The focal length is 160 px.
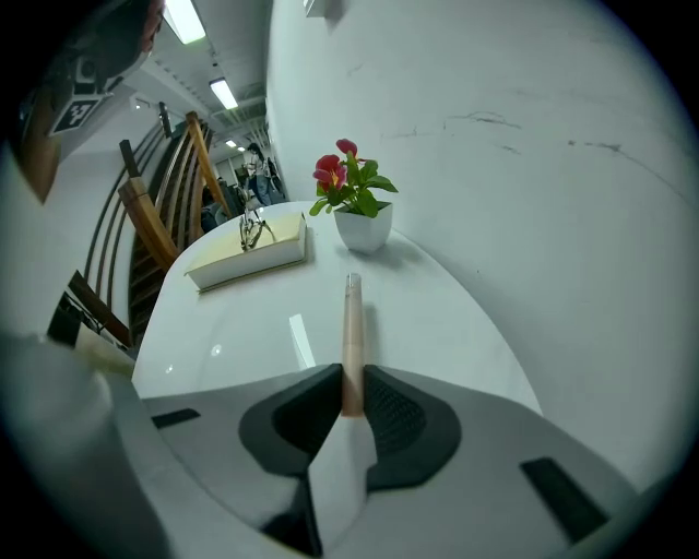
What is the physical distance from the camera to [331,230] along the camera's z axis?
343 millimetres

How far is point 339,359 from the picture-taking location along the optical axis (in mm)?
141

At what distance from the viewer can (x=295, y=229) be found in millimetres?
255

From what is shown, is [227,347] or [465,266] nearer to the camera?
[227,347]

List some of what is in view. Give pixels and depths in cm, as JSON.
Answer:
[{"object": "glossy white table", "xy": [437, 316], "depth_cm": 16.0}]

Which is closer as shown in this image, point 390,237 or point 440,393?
point 440,393

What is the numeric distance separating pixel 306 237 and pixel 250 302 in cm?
18.4

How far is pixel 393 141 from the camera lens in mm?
205

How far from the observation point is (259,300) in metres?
0.212

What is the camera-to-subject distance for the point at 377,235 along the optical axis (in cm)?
23.6

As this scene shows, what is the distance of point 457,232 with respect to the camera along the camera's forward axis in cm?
18.0

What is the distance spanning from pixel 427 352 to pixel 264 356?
159 mm

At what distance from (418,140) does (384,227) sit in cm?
13.1

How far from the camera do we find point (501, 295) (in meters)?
0.147

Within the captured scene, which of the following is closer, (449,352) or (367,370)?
(367,370)

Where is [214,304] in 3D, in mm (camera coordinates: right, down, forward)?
(-221, 35, 220)

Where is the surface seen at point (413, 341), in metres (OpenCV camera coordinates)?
(0.058, 0.055, 0.144)

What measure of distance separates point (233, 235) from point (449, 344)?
1.333 ft
